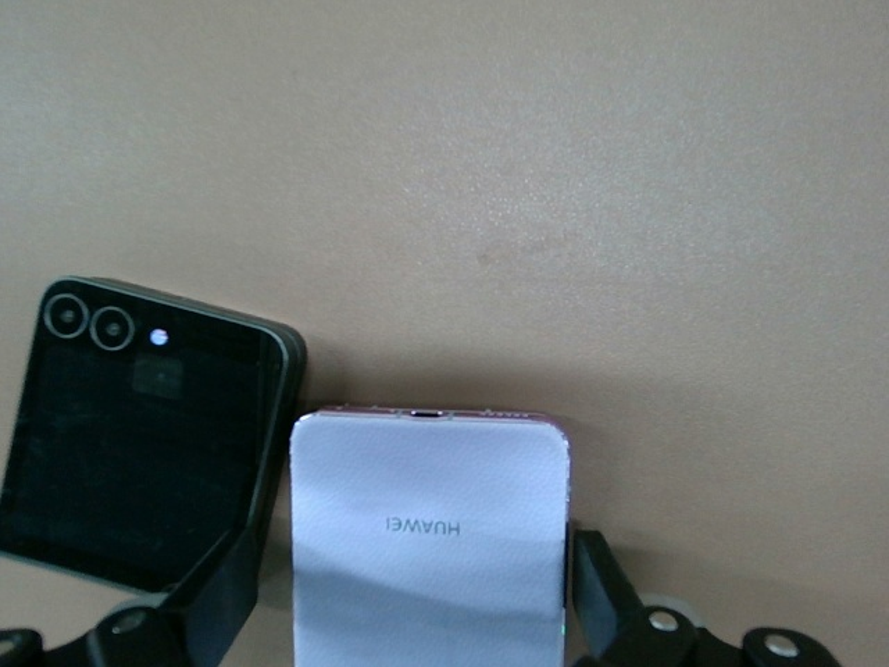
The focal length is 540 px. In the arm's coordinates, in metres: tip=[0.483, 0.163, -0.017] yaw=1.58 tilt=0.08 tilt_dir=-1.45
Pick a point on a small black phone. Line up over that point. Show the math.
Small black phone: pixel (140, 431)
Spot straight below the gripper: (415, 543)
Offset right in the image ~ -0.072 m
Offset up in the image ~ 0.040 m
Image right, in the arm's axes = (cos(yaw), sin(yaw)) = (cos(1.58), sin(1.58)) = (-0.009, 1.000)
Image up, in the arm's axes = (-sin(yaw), cos(yaw)) = (-1.000, -0.009)
Move = offset right * image right + offset up * image up = -0.072 * (-0.009, 1.000) + 0.040 * (-1.000, -0.009) = (-0.039, -0.072) m
New position = tip + move = (0.483, 0.163) + (-0.039, -0.072) = (0.444, 0.091) m
Length of the move = sqrt((-0.039)**2 + (-0.072)**2) = 0.082 m
Lined up before moving (within 0.02 m)? 0.082 >= 0.02, so no
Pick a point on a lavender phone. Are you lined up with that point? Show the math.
Lavender phone: pixel (431, 535)
Spot straight below the gripper: (415, 543)
Offset right in the image ~ 0.008 m
Offset up in the image ~ 0.014 m
Image right, in the arm's axes = (cos(yaw), sin(yaw)) = (cos(1.58), sin(1.58)) = (-0.009, 1.000)
Image up, in the arm's axes = (-sin(yaw), cos(yaw)) = (-1.000, -0.009)
Move = offset right * image right + offset up * image up = 0.008 * (-0.009, 1.000) + 0.014 * (-1.000, -0.009) = (-0.014, 0.008) m
New position = tip + move = (0.483, 0.163) + (-0.014, 0.008) = (0.469, 0.171) m
Length of the move = sqrt((-0.014)**2 + 0.008**2) = 0.016 m
Lined up (within 0.02 m)? 0.016 < 0.02, so yes
